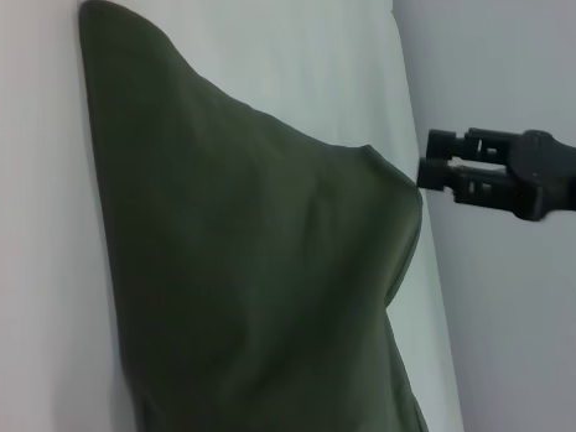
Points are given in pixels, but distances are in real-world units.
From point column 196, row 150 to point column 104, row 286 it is 9.1cm.
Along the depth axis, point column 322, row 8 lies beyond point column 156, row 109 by 28.2cm.
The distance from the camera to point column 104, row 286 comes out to 27.6cm.
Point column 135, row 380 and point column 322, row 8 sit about 40.5cm from each other.
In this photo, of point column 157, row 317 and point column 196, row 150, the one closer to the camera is point column 157, row 317.
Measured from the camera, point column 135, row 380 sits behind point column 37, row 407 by 4.9cm.
